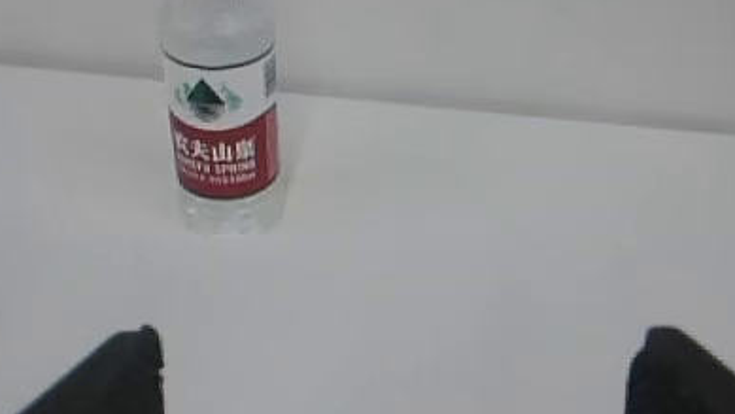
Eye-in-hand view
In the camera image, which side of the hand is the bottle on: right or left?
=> Left
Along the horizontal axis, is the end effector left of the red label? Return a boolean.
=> False
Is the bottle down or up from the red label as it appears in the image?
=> Up
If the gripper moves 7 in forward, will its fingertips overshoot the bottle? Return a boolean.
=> False
